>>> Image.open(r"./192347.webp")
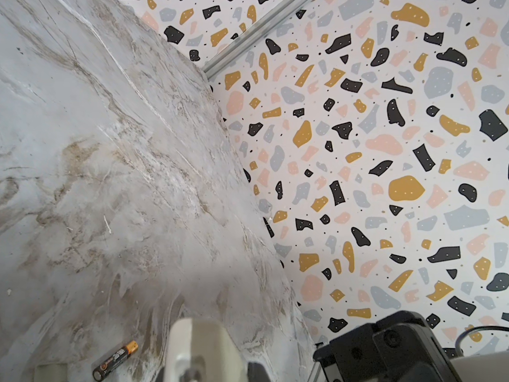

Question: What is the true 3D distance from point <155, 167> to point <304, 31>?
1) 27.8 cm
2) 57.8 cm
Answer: 2

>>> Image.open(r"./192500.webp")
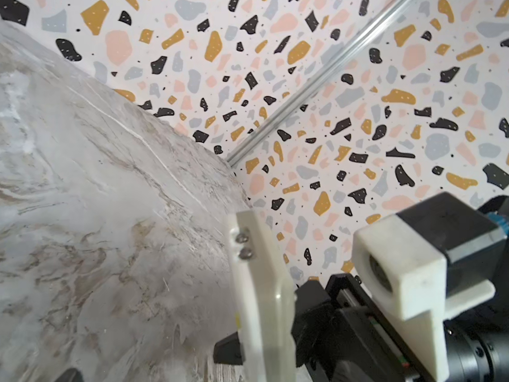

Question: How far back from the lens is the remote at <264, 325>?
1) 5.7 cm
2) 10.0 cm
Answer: 2

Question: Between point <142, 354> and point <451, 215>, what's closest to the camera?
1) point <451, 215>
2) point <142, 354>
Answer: 1

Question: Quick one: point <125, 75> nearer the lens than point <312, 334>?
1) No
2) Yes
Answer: 1

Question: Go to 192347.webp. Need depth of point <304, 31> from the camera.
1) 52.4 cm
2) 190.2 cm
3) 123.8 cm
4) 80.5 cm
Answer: 4

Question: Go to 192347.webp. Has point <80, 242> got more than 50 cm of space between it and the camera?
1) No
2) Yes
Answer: 1

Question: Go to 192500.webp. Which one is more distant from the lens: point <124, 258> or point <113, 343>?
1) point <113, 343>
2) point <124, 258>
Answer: 2

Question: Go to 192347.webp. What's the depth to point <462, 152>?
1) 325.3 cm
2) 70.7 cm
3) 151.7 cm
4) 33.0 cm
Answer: 2

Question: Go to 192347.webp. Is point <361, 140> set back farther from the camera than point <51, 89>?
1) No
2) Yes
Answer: 2

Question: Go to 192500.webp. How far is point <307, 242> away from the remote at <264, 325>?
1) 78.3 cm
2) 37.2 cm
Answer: 1

